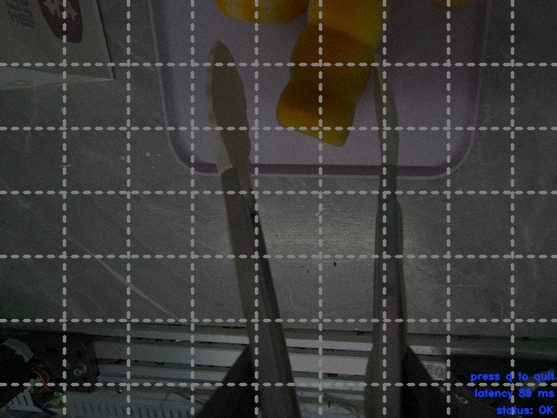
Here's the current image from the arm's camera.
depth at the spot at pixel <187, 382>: 0.36 m.
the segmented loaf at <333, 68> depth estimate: 0.16 m.
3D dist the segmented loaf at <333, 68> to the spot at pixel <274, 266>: 0.19 m.
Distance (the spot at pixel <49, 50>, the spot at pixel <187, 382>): 0.33 m.
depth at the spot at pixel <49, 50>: 0.23 m.
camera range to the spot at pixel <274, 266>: 0.30 m.
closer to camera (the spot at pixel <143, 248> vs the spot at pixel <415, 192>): The spot at pixel <415, 192>.
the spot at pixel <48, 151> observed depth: 0.33 m.
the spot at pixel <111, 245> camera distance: 0.34 m.
